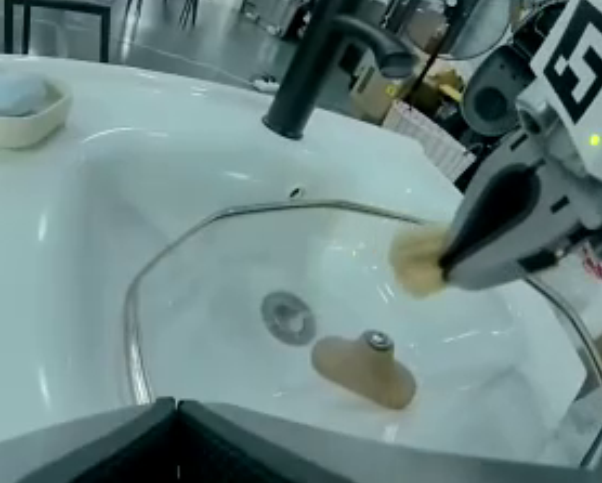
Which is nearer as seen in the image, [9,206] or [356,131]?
[9,206]

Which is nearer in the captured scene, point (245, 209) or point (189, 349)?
point (189, 349)

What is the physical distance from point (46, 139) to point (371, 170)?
0.318 m

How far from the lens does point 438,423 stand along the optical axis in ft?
0.709

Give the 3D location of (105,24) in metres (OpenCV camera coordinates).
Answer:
(-0.535, -0.682, 0.760)

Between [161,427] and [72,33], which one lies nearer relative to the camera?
[161,427]

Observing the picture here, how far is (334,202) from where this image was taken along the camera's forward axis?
33.9 cm

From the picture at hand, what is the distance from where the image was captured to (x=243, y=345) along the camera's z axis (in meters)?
0.261

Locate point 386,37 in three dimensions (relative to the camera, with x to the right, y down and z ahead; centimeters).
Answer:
(6.8, -14.0, 22.3)

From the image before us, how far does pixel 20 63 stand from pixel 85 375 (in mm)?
260

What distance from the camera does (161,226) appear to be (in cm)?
23.8

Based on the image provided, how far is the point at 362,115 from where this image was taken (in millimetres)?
2613

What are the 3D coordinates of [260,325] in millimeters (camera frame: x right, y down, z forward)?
(-33, 75, 288)

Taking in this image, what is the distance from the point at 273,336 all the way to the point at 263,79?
2.118 m

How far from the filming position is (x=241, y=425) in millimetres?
87

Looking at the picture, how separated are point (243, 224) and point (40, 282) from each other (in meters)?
0.202

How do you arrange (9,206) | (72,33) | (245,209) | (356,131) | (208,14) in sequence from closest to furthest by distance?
(9,206) → (245,209) → (356,131) → (72,33) → (208,14)

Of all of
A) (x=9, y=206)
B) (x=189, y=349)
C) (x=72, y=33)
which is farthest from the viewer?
(x=72, y=33)

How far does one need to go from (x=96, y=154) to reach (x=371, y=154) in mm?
307

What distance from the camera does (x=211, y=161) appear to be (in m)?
0.255

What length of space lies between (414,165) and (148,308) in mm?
382

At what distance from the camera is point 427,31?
2.821 metres

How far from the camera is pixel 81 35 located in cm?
136.3
